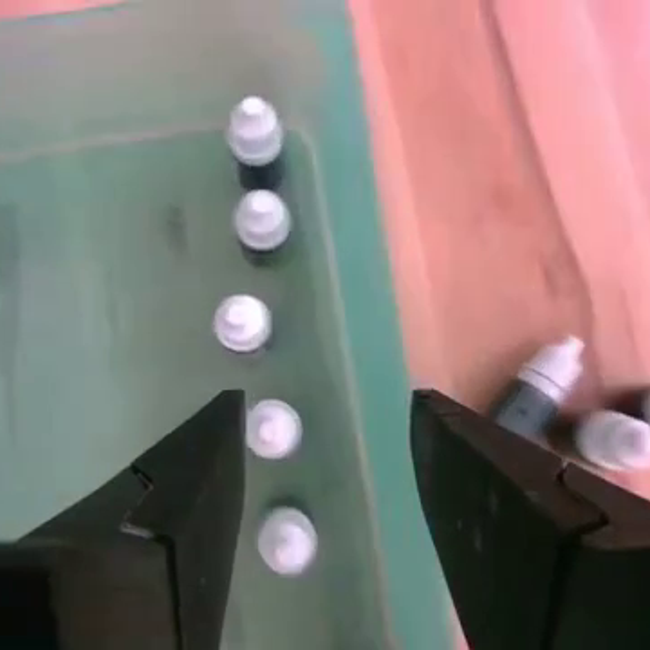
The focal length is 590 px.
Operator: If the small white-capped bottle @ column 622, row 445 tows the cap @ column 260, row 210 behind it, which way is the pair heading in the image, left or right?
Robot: right
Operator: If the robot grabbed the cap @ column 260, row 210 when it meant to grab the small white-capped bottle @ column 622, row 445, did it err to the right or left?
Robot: left
